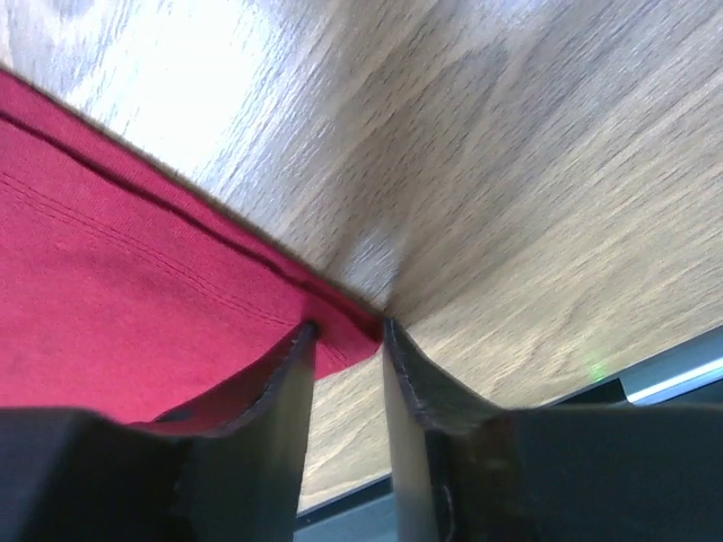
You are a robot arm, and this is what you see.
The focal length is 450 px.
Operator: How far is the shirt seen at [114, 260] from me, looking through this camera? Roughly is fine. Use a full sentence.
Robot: Judging by eye, the shirt seen at [114, 260] is 5 in from the camera.
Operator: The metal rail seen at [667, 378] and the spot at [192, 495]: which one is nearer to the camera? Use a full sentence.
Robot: Of the spot at [192, 495] and the metal rail seen at [667, 378], the one nearer the lens is the spot at [192, 495].
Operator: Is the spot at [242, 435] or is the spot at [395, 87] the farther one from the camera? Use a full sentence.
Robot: From the camera's viewpoint, the farther of the spot at [242, 435] and the spot at [395, 87] is the spot at [395, 87].
